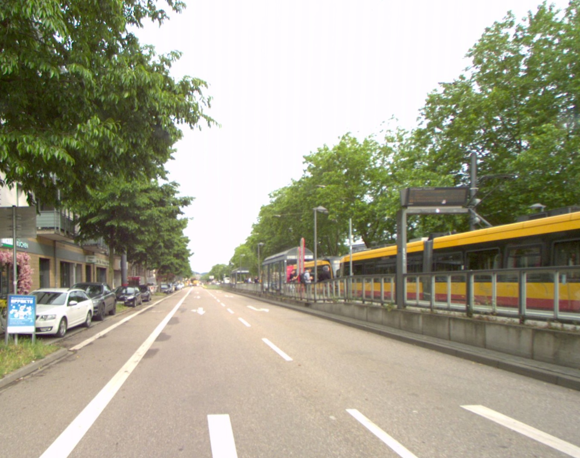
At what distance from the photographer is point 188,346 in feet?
31.9

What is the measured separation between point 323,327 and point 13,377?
9.67 m

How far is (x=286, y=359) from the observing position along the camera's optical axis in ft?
26.7

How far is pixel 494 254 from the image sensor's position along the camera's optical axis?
67.6 ft

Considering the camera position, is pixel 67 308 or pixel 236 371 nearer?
pixel 236 371

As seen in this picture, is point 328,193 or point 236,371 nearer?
point 236,371

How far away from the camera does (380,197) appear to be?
4188 centimetres

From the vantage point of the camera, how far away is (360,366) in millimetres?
7588

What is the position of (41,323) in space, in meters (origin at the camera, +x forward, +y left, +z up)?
(9.46, 6.99, -2.57)

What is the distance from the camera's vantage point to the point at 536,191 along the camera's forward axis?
1321 inches

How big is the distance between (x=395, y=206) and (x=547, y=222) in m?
21.4

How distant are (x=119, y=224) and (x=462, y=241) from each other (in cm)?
1618

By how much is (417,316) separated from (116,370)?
7328 millimetres

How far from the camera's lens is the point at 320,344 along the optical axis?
10143 millimetres

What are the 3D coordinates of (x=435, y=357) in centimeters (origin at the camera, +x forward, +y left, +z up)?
(841, -280, -263)

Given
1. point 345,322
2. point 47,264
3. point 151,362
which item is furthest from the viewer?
point 47,264

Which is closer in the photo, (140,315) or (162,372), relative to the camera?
(162,372)

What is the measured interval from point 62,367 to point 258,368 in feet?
13.4

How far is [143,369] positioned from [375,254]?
21.1m

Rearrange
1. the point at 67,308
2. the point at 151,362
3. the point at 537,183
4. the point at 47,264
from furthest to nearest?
the point at 537,183 → the point at 47,264 → the point at 67,308 → the point at 151,362

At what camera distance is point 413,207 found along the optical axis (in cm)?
1137

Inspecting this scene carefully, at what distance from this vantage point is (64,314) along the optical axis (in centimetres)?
1038

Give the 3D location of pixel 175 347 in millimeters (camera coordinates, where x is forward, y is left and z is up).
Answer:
(9407, 2978, -3054)
